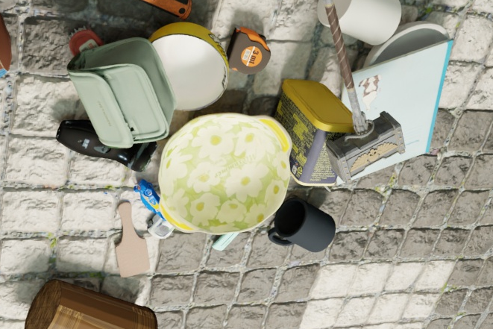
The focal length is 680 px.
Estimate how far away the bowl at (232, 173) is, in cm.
100.2
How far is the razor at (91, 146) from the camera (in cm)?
92.9
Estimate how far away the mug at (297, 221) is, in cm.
115.2
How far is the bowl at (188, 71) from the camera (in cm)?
89.1
